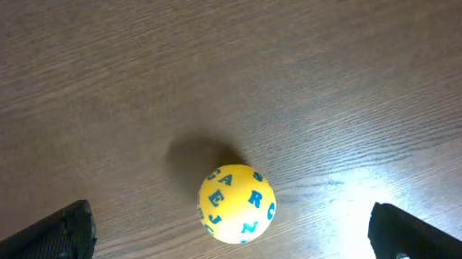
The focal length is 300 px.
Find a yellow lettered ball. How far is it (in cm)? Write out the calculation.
Position in the image: (236, 201)
Opposite edges: (237, 164), (237, 243)
Apparent size = 243 - 164 = 79 px
True size ≈ 6.0 cm
Depth = focal length * true size / apparent size = 300 * 6.0 / 79 = 22.8 cm
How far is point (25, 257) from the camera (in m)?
0.065
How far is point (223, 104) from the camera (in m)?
0.276
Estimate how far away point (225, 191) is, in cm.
23.1
